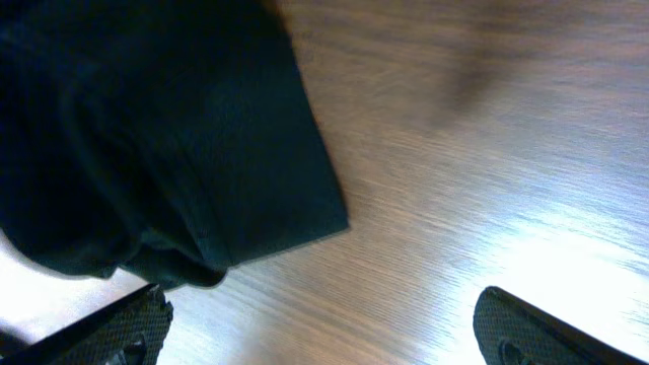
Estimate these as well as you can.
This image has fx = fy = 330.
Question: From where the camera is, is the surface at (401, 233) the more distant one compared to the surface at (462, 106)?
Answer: yes

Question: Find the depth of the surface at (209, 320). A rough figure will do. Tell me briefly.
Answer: 0.26 m.

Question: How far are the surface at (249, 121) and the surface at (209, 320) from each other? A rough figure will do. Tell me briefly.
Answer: Approximately 0.18 m.

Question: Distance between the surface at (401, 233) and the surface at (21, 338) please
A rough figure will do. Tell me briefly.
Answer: ~0.63 m

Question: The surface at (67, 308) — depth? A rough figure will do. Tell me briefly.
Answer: Estimated at 0.37 m.

